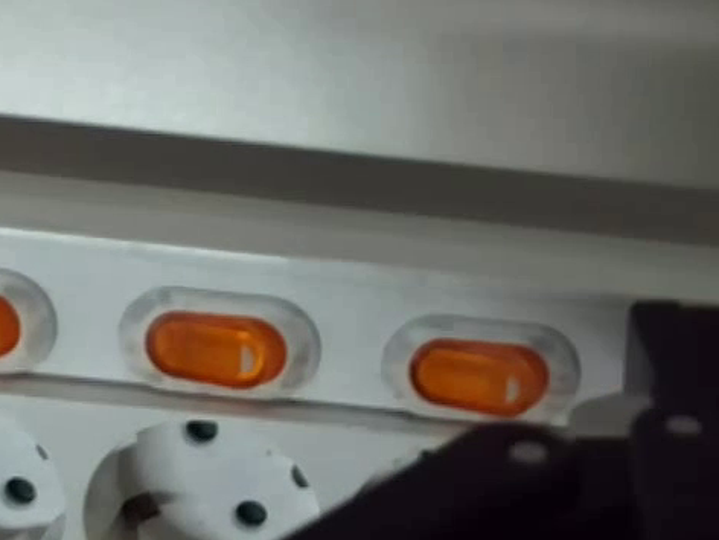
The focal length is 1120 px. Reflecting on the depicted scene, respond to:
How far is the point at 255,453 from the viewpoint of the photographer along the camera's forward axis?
202 millimetres

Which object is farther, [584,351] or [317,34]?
[317,34]

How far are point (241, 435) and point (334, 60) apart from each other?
0.224 ft

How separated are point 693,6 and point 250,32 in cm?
7.8

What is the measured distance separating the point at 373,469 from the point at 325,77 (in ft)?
0.228

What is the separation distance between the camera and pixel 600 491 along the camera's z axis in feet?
0.403

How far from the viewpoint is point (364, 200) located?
208mm

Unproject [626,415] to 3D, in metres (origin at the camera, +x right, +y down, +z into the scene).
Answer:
(0.036, 0.020, 0.149)

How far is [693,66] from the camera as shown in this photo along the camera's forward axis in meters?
0.192

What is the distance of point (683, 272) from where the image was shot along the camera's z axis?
0.590 feet

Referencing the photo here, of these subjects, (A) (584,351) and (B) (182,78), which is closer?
(A) (584,351)

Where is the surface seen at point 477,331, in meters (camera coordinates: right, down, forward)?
(0.019, 0.010, 0.175)

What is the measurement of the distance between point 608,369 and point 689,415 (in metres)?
0.048

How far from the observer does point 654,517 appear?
3.96 inches

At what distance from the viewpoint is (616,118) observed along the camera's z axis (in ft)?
0.646

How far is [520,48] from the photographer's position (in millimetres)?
194

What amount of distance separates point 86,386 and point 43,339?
1.0cm

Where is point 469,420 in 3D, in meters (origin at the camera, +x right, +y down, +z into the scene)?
(0.018, 0.024, 0.181)

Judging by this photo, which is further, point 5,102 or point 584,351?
point 5,102

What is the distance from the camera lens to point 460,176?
8.02 inches
